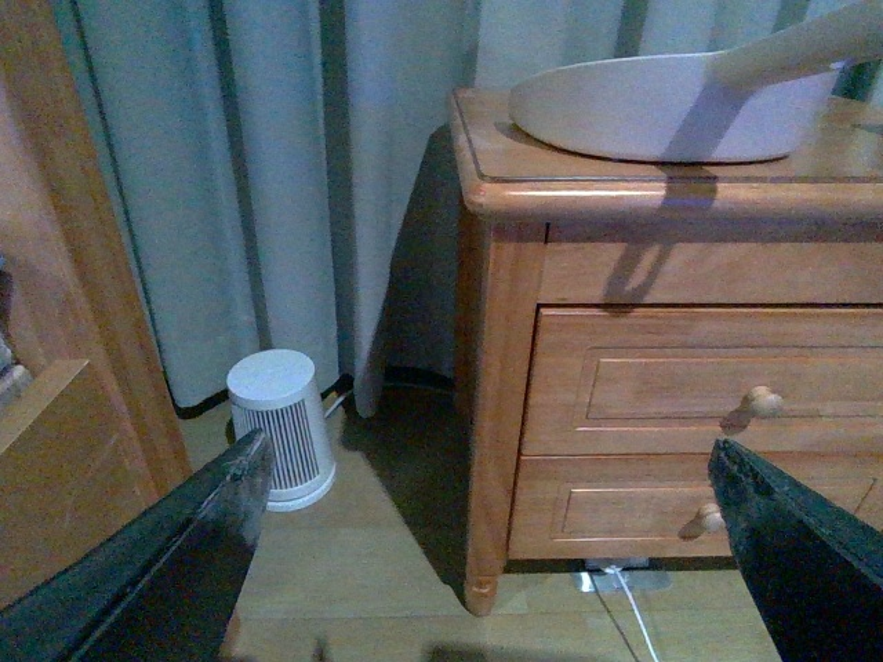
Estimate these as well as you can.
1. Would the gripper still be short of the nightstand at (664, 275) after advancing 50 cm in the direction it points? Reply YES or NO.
NO
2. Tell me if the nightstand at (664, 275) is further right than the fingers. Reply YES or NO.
YES
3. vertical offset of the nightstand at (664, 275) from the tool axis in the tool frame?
8.4 cm down
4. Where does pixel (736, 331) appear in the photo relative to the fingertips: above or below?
above
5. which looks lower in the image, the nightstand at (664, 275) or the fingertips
the fingertips
